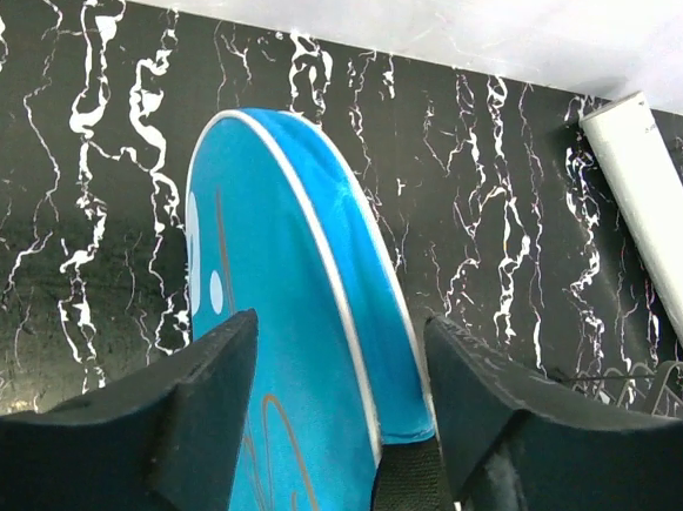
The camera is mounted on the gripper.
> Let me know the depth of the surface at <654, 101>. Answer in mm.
586 mm
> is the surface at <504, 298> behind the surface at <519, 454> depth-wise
yes
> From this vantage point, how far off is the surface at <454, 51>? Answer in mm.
447 mm
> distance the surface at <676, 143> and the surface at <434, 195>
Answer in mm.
414 mm
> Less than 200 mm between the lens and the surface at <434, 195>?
no
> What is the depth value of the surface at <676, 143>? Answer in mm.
616 mm
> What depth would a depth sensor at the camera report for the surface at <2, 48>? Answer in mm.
316 mm
